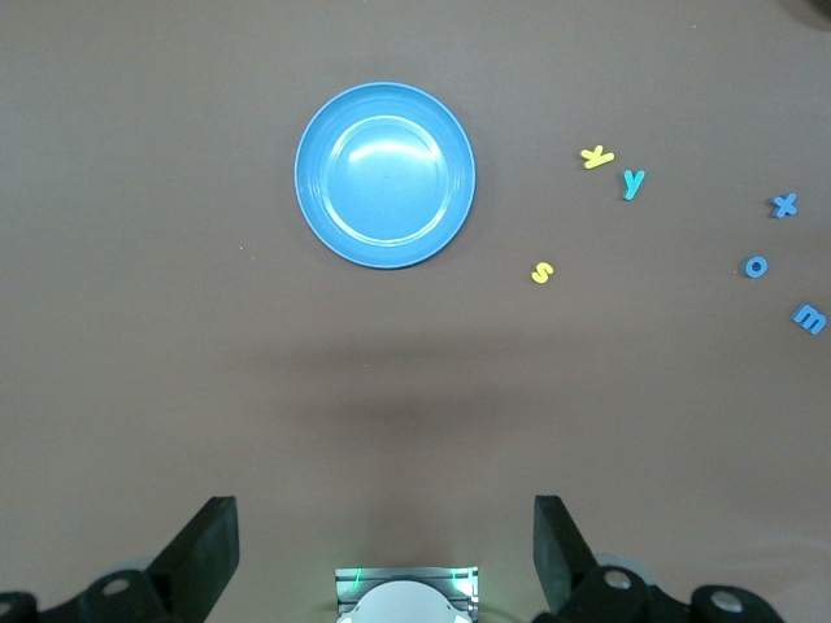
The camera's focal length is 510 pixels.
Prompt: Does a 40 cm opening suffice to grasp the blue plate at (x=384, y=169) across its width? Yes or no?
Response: yes

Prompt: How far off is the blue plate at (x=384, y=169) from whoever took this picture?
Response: Maybe 56.3 cm.

